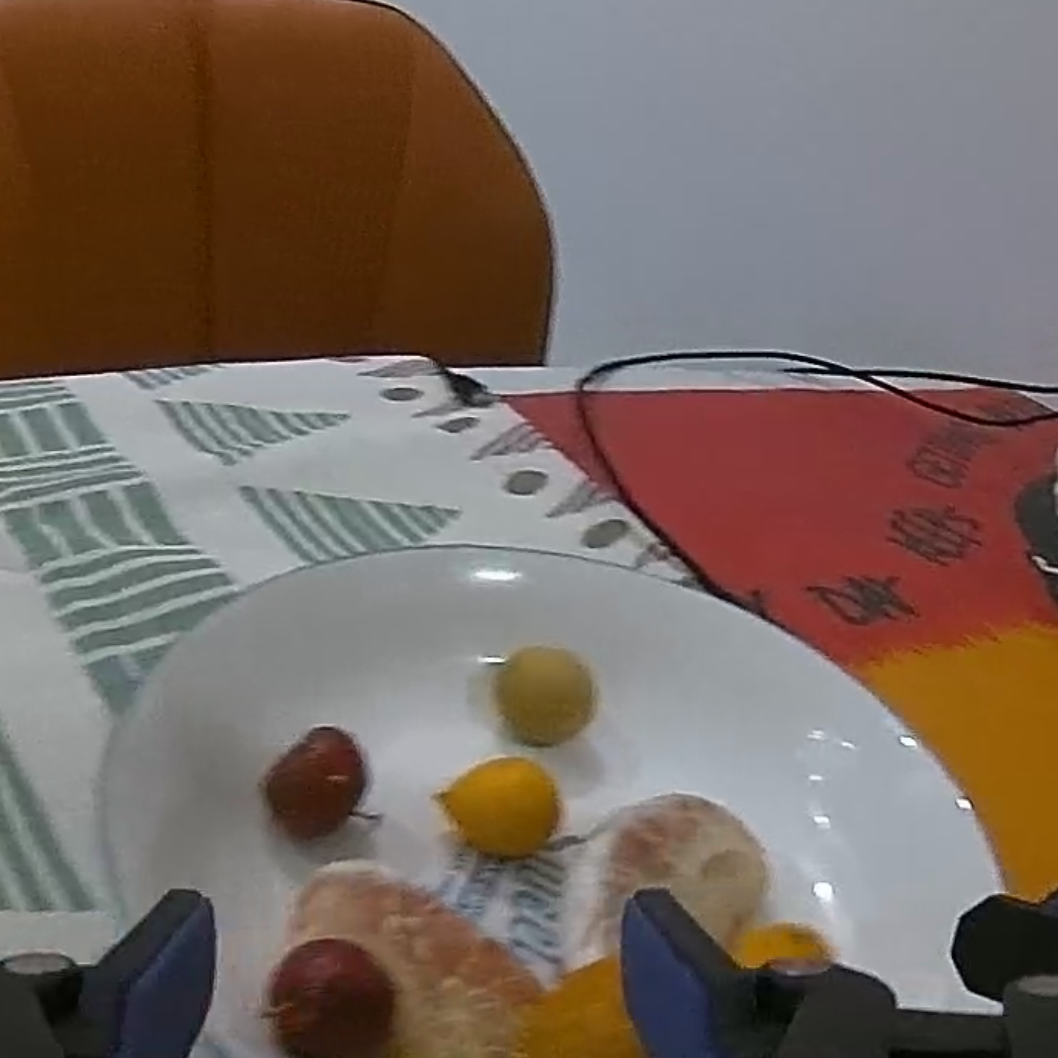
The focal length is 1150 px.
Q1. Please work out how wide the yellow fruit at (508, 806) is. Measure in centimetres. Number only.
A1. 2.6

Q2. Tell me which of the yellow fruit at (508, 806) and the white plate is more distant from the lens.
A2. white plate

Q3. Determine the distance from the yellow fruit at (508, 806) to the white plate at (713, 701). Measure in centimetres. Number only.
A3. 8.1

